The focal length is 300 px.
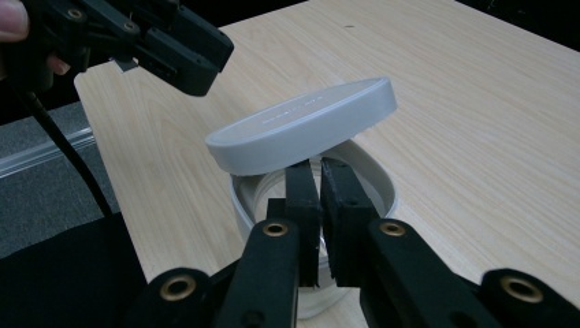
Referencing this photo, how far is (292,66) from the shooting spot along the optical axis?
38.7 cm

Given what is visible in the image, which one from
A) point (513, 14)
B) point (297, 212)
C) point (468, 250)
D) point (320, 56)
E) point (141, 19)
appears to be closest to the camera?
point (297, 212)

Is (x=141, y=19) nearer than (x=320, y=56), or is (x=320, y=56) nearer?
(x=141, y=19)

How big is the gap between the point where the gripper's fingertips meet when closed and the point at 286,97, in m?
0.249

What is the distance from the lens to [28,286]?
31.2 centimetres

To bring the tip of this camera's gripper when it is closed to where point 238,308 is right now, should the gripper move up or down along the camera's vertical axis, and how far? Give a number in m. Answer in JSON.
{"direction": "down", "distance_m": 0.018}

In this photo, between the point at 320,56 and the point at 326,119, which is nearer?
the point at 326,119

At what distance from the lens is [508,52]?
40.9 centimetres

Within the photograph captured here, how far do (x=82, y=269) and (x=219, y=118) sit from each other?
224 millimetres

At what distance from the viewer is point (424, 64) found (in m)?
0.390

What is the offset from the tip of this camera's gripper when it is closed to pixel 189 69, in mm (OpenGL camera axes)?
(-62, 57, -46)

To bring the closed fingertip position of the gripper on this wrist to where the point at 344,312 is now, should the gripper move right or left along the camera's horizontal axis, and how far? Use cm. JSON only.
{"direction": "right", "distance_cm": 2.9}

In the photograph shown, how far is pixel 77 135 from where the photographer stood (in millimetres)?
1126

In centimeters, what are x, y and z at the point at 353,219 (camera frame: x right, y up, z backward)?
(1.6, -1.4, -7.5)

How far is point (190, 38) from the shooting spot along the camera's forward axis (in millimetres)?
184

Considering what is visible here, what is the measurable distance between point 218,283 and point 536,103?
421 millimetres

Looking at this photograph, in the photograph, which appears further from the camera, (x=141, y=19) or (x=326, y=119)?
(x=141, y=19)

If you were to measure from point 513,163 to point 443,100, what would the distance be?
101 millimetres

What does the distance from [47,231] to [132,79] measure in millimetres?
834

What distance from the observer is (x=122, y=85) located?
0.361 m

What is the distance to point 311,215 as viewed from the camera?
0.077m

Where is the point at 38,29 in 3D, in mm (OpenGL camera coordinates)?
(-114, 61, -135)

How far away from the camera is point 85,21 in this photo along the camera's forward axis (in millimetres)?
134

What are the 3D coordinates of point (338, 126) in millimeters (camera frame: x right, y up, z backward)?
(17, 13, -102)

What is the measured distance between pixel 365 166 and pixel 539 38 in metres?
0.465

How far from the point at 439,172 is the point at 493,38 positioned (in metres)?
0.292

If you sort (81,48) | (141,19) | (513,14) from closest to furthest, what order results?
(81,48) < (141,19) < (513,14)
